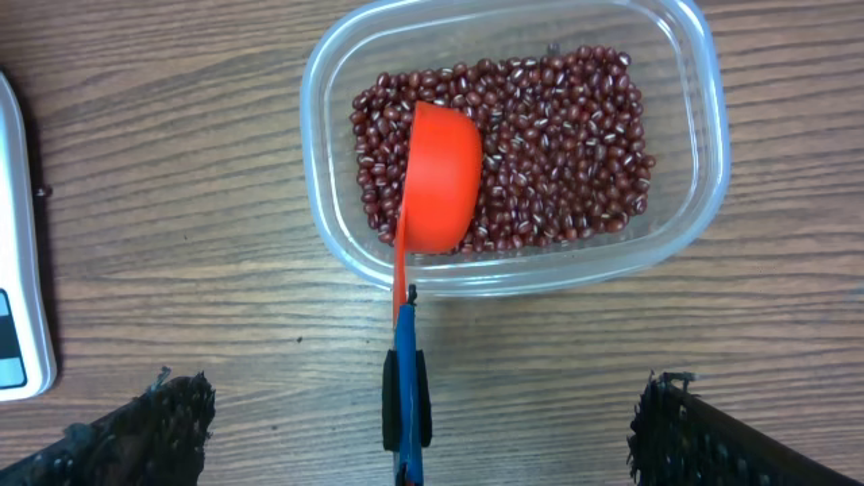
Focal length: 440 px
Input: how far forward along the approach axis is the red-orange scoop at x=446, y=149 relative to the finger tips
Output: Approx. 9.1 cm
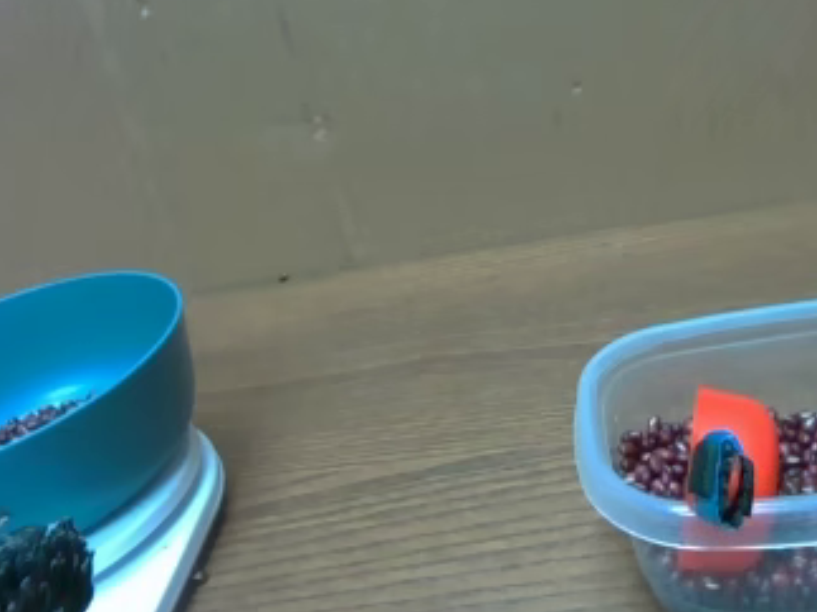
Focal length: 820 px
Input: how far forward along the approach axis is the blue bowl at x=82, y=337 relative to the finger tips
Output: Approx. 31.8 cm
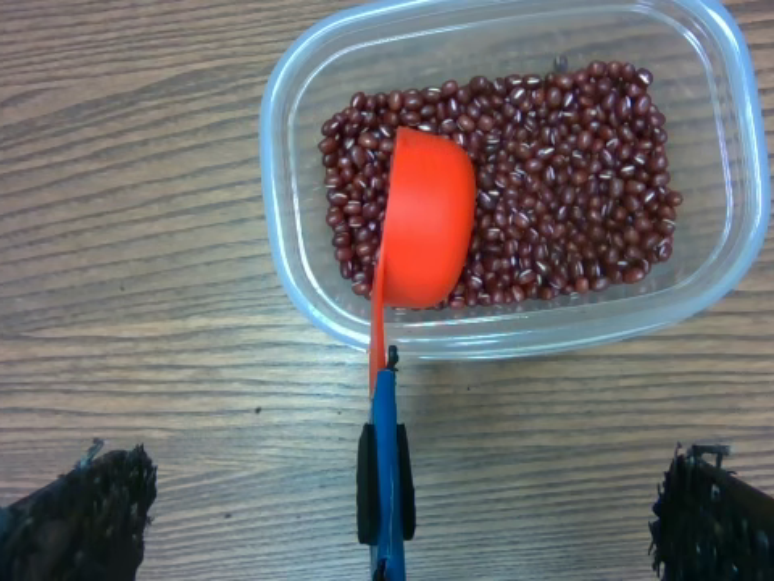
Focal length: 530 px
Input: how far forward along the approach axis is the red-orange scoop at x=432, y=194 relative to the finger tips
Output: Approx. 8.8 cm
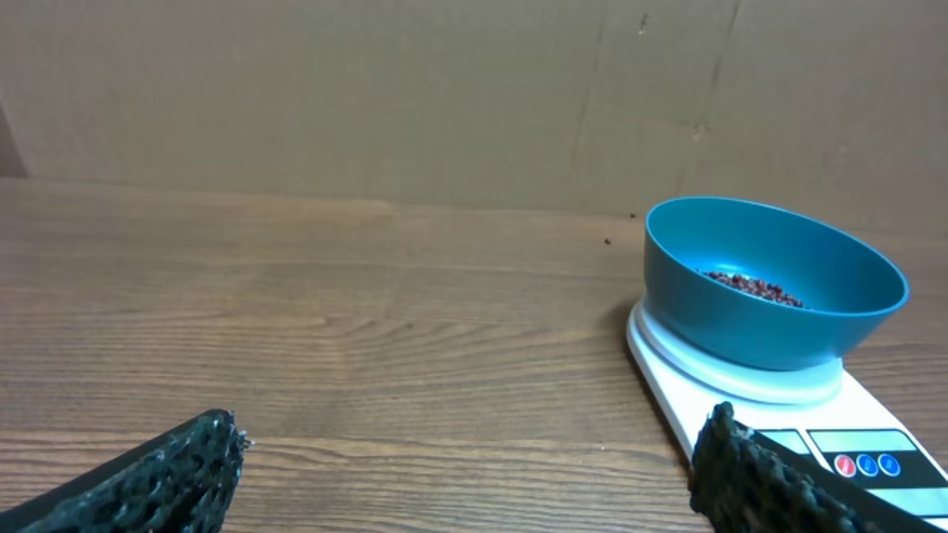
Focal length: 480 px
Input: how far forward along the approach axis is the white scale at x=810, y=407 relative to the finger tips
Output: Approx. 17.4 cm
